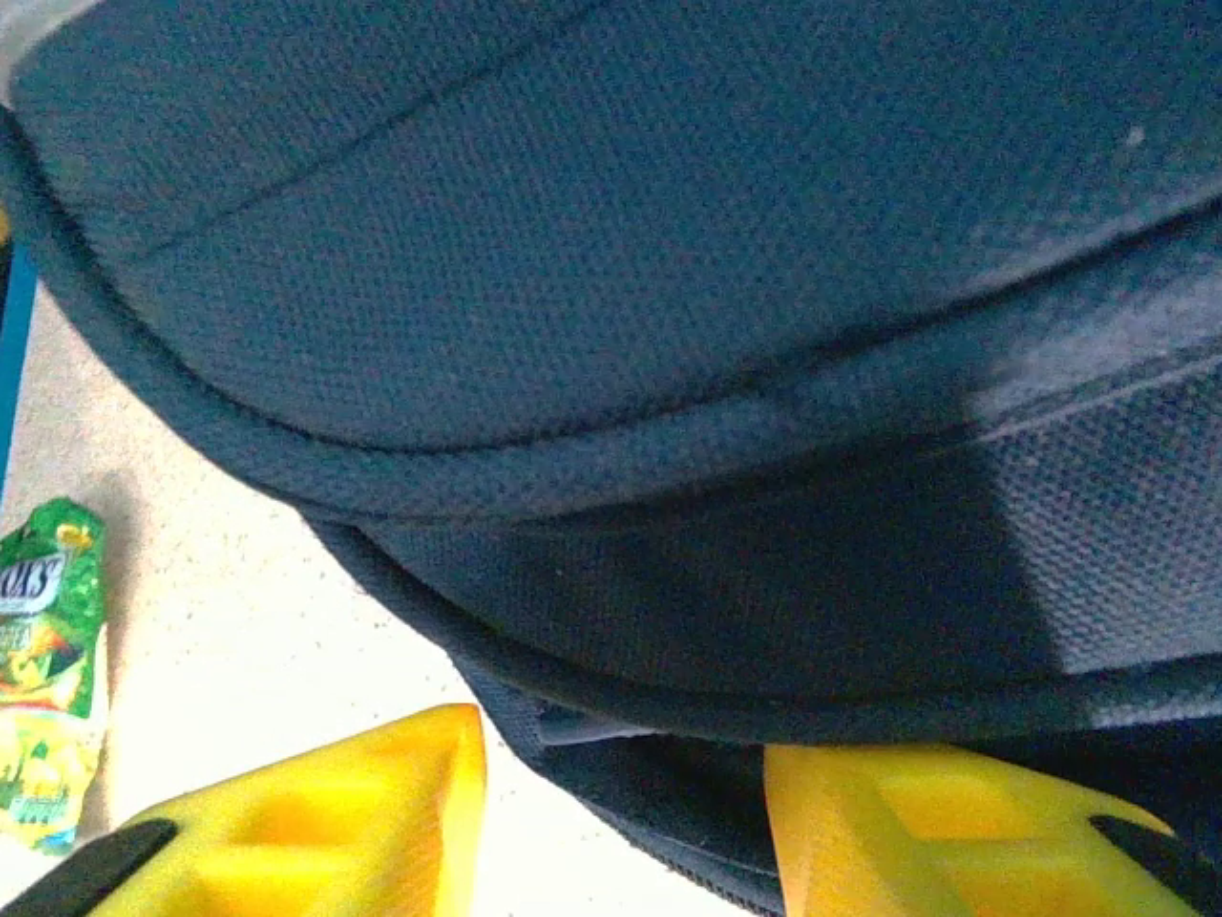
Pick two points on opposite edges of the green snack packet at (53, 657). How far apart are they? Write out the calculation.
True size ~ 16.9 cm
Endpoints: (53, 499), (53, 856)
Size in the image = 856 - 499 = 357 px
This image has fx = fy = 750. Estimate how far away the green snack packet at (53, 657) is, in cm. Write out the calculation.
Depth = focal length * true size / size in the image = 750 * 16.9 / 357 = 35.5 cm
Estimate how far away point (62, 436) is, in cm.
43.1
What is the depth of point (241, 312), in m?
0.06
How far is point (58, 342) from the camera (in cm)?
45.1
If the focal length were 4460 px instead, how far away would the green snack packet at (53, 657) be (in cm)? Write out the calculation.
Depth = focal length * true size / size in the image = 4460 * 16.9 / 357 = 211.1 cm
